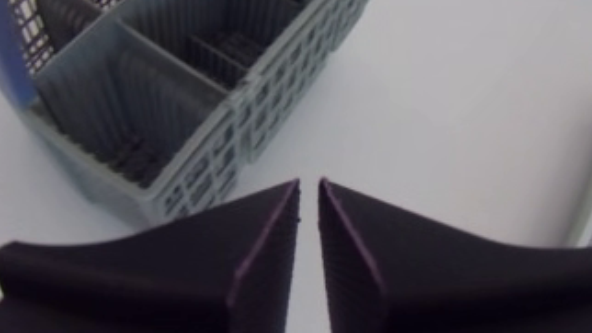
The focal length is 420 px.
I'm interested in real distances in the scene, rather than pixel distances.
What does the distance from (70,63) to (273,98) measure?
0.322 ft

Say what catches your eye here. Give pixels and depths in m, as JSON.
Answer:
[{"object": "basket", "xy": [193, 10], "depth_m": 0.229}]

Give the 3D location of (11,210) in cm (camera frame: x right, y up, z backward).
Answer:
(-18.8, -3.9, -23.3)

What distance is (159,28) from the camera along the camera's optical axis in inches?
8.25

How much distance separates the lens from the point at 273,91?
0.196 m

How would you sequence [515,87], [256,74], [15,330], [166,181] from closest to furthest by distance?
[15,330] → [166,181] → [256,74] → [515,87]

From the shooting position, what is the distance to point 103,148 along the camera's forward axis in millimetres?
221

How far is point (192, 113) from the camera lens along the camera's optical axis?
0.186 metres

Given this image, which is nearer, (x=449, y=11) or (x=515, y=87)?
(x=515, y=87)

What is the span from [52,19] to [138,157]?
0.096m

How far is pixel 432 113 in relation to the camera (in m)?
0.323

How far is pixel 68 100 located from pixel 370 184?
0.653ft

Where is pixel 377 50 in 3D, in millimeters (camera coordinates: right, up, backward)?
(70, 97, -341)

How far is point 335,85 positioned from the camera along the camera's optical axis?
0.318 metres

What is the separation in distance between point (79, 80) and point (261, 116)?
0.091 meters

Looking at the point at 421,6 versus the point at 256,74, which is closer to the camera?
the point at 256,74

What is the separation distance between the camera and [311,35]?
20.7 cm

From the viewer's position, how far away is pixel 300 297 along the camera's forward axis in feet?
0.817
